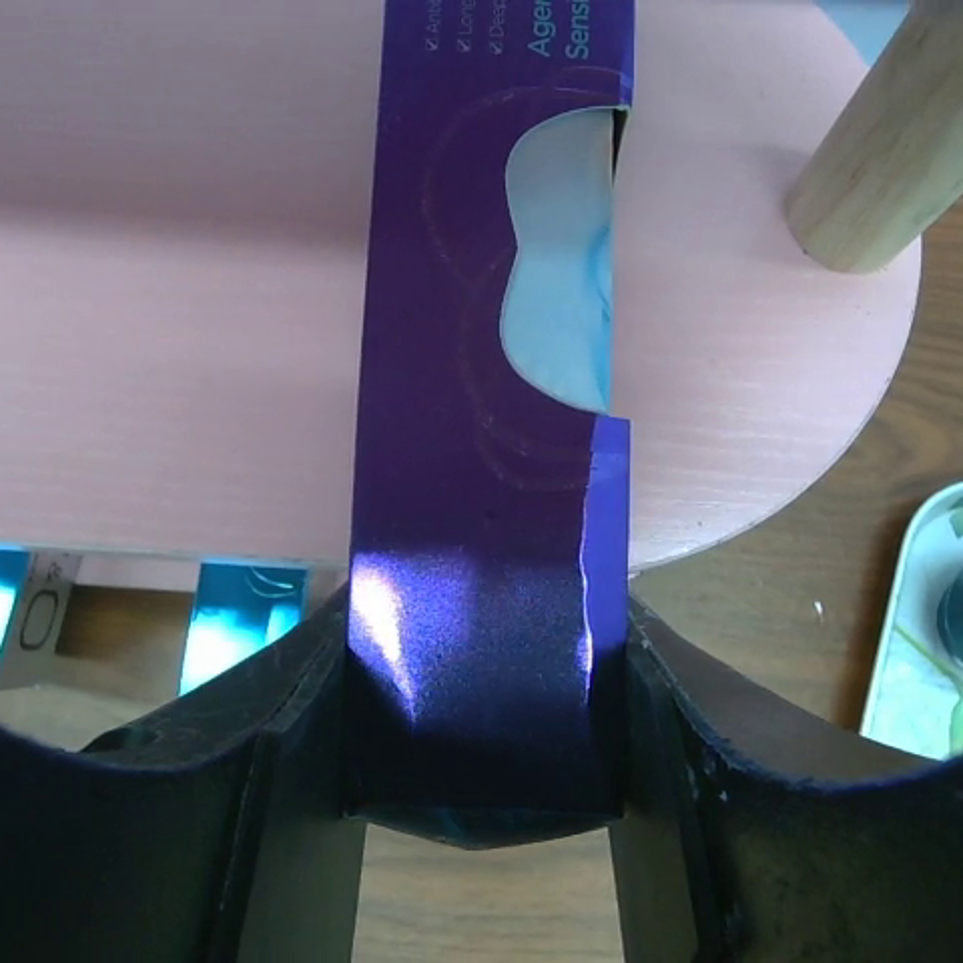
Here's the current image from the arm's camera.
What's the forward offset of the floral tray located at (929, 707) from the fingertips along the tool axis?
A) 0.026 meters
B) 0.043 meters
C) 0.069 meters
C) 0.069 meters
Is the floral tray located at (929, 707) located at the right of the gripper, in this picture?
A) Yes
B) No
A) Yes
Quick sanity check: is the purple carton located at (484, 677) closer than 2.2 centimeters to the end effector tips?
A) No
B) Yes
A) No
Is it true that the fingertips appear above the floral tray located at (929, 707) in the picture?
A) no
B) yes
B) yes
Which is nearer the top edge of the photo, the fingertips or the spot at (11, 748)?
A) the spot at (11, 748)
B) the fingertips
B) the fingertips
